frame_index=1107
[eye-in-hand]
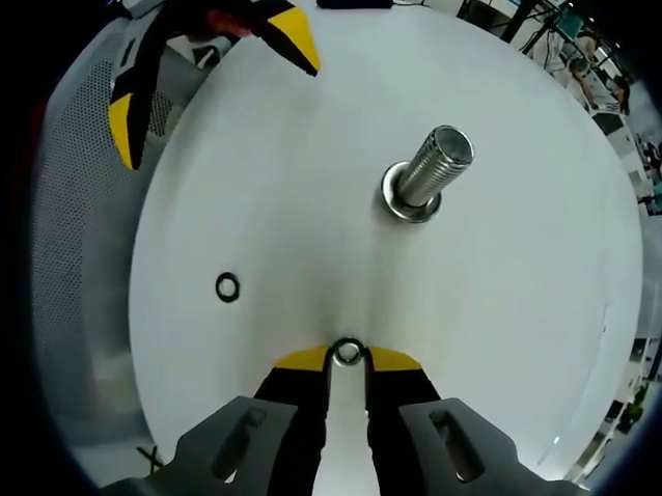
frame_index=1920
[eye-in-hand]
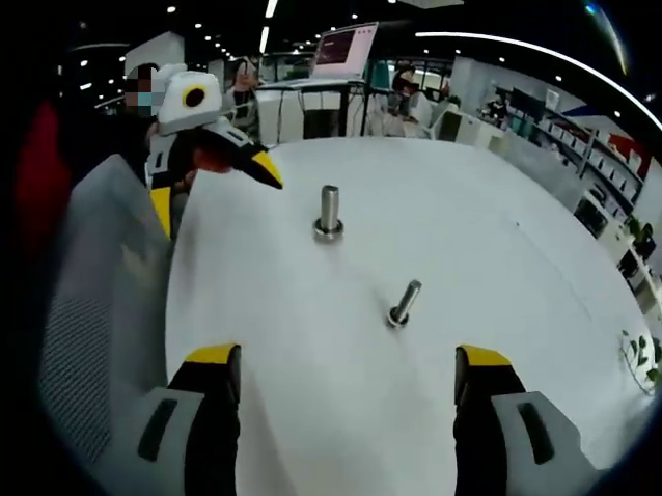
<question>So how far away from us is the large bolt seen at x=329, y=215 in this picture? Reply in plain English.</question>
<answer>I'd say 9.6 inches.</answer>
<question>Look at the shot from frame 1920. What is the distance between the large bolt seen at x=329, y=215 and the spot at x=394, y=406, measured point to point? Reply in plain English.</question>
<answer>About 7.9 inches apart.</answer>
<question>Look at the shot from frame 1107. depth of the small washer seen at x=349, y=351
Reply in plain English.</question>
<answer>Approximately 4.7 inches.</answer>
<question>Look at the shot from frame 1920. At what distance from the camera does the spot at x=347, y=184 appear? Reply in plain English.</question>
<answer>About 14.7 inches.</answer>
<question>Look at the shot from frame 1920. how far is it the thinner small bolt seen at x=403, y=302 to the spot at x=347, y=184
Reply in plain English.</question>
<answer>10.3 inches or so.</answer>
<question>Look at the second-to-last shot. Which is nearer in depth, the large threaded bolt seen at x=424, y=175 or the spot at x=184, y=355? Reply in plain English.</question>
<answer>It's the large threaded bolt seen at x=424, y=175.</answer>
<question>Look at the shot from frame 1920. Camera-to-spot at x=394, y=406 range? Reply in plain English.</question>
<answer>Somewhere near 5.3 inches.</answer>
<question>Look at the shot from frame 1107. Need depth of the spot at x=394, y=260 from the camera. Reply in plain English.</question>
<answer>I'd say 5.0 inches.</answer>
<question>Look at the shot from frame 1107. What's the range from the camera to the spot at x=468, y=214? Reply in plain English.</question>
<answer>I'd say 5.0 inches.</answer>
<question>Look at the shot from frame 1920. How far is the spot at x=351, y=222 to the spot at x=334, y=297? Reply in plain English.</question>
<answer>Roughly 4.7 inches.</answer>
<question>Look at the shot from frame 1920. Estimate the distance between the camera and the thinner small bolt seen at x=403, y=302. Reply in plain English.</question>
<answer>6.5 inches.</answer>
